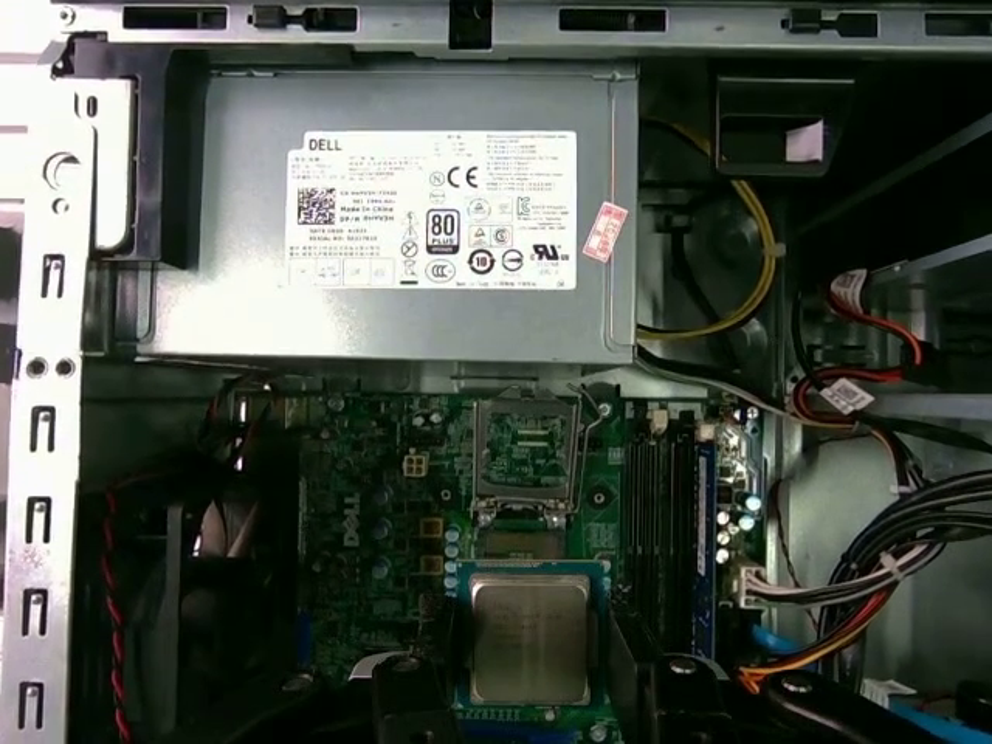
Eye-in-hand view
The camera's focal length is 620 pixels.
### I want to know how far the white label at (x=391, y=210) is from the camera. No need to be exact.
roughly 16 cm

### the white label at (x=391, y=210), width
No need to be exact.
roughly 4 cm

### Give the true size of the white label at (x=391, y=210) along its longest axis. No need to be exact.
roughly 8 cm

